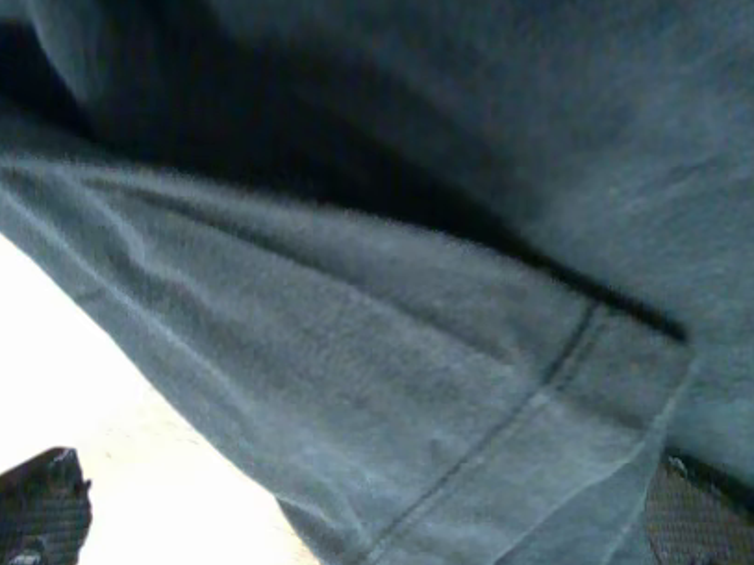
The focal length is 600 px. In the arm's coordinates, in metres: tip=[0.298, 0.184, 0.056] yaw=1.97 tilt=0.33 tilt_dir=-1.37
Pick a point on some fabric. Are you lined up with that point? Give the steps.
Fabric: at (490, 199)
Going straight down, the gripper lands at: (447, 316)
Offset right in the image ≈ 0.008 m
Offset up in the image ≈ 0.029 m
Image right, in the arm's axes = (cos(yaw), sin(yaw)) = (cos(1.97), sin(1.97)) = (-0.389, 0.921)
Image up, in the arm's axes = (-sin(yaw), cos(yaw)) = (-0.921, -0.389)
Move = offset right × image right + offset up × image up = 0.008 × (-0.389, 0.921) + 0.029 × (-0.921, -0.389) = (-0.030, -0.004) m
New position = tip + move = (0.298, 0.184) + (-0.030, -0.004) = (0.268, 0.180) m
Length of the move = √((-0.030)² + (-0.004)²) = 0.030 m
Lined up (within 0.02 m)? 0.030 ≥ 0.02, so no
